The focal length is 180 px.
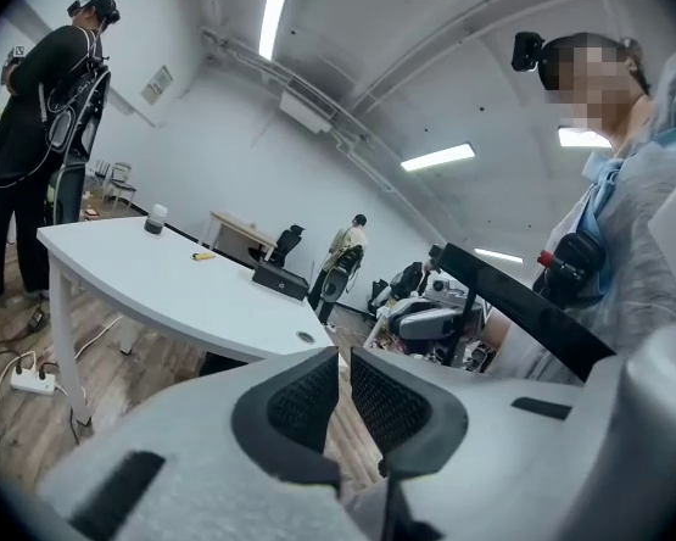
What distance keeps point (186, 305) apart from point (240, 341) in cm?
15.0

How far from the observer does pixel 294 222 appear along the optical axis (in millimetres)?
3295

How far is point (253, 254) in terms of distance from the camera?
2772 millimetres

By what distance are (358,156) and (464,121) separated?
177.1cm

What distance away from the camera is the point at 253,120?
247.8cm

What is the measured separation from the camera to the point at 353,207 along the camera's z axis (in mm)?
3651

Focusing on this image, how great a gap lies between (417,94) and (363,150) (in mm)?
1550

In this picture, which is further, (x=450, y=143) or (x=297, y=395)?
(x=450, y=143)

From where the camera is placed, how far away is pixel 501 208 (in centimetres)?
303.2

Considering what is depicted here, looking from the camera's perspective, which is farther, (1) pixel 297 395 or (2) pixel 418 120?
(2) pixel 418 120

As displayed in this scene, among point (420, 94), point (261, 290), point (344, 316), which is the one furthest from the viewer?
point (344, 316)

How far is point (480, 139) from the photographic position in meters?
1.92

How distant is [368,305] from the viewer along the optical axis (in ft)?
13.53

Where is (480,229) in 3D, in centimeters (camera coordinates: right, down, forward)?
(401.9, -110.8, 430.5)

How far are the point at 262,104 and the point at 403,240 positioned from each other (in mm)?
4202

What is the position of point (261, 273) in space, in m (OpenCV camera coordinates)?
(-0.305, 0.014, 0.706)

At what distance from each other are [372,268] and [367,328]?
1.37 m

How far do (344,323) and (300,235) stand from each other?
5.597 feet

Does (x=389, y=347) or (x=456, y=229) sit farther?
(x=456, y=229)

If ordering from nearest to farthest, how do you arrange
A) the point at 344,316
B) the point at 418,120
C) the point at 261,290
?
the point at 261,290
the point at 418,120
the point at 344,316

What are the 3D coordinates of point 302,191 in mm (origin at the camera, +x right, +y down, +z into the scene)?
(-662, -1447, 3196)

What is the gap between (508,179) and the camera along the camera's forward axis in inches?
88.45

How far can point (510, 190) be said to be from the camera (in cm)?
241.6
